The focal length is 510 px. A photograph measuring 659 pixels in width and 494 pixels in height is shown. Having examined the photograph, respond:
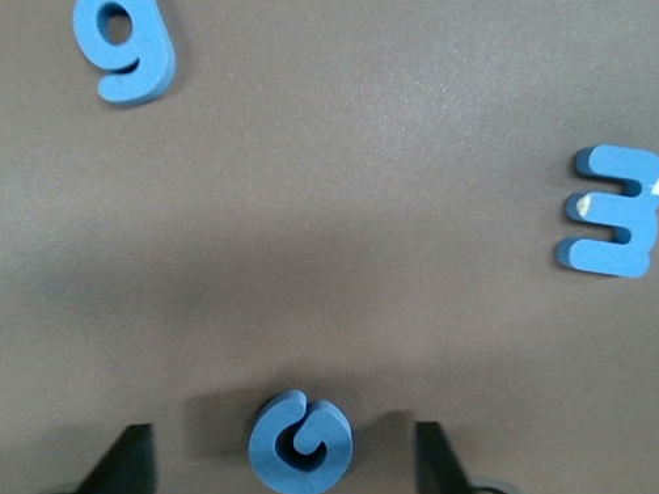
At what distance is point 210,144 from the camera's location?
151mm

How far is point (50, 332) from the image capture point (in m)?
0.156

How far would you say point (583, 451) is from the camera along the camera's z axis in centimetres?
16.2

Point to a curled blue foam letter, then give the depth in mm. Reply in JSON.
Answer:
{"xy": [299, 443], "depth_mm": 153}

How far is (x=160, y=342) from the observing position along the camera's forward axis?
0.157 metres

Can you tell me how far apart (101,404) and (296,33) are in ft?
0.425

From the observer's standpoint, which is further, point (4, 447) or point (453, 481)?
point (4, 447)

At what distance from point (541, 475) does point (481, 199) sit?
9.1 centimetres

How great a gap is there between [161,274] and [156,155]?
0.119ft

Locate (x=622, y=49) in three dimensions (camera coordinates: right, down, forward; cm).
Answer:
(8.5, -5.7, 14.9)

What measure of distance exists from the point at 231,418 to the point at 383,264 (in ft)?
0.226

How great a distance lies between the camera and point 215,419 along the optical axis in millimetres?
160

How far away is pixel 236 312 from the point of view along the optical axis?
0.156 m

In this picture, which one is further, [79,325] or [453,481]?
[79,325]

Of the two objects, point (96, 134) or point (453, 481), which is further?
point (96, 134)

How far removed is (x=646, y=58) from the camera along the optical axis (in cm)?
14.9

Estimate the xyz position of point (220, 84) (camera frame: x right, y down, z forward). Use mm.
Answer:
(-32, -48, 149)

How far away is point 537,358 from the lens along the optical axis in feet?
0.520
